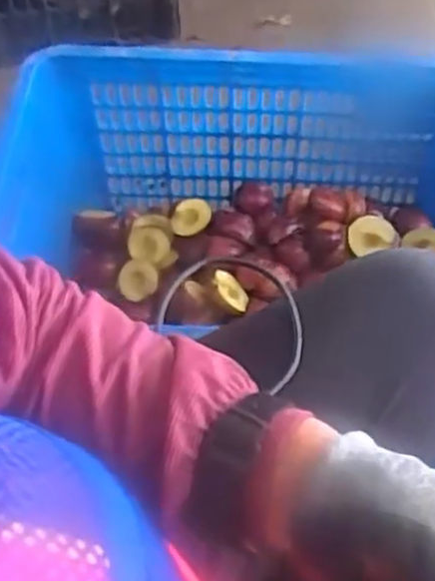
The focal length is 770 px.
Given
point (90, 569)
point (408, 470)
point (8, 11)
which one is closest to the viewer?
point (90, 569)

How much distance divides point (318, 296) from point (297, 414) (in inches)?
8.10

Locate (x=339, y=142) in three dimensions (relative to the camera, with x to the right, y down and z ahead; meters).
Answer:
(0.149, -0.181, 0.919)

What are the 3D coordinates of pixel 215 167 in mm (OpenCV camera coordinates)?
(-3, -161, 992)

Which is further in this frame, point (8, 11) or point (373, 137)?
point (8, 11)

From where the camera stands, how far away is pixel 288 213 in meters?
1.004

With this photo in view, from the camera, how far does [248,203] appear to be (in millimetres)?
999

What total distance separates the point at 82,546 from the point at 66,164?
2.547 ft

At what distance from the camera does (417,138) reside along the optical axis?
35.73 inches

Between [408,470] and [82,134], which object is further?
[82,134]

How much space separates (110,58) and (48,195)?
0.280 meters

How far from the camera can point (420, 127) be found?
2.918 ft

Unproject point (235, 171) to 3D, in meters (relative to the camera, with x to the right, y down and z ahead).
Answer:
(0.024, -0.157, 0.995)

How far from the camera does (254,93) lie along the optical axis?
0.870 meters

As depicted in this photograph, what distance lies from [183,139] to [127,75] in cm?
12.8

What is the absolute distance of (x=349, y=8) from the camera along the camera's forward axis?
1.478 m

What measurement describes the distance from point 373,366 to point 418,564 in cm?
24.4

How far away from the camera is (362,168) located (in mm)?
984

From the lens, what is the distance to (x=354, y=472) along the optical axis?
333mm

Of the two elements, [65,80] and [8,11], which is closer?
[65,80]

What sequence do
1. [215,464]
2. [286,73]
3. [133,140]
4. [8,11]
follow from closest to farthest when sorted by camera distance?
[215,464] < [286,73] < [133,140] < [8,11]

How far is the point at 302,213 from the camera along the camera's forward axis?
0.988m

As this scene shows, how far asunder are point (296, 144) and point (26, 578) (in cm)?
75.5
